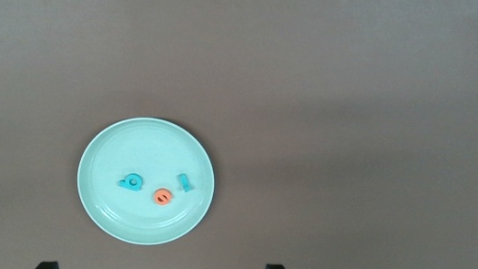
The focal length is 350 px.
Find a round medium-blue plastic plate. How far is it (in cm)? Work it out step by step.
Pixel: (153, 149)
Endpoints: (99, 134), (193, 228)
Span in pixels = √((193 - 99)² + (228 - 134)²) = 133 px
Real span ≈ 19.6 cm
Depth = focal length × real span / span in pixels = 350 × 19.6 / 133 = 51.6 cm
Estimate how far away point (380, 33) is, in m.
0.481
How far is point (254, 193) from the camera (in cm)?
54.3
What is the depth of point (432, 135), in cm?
52.0
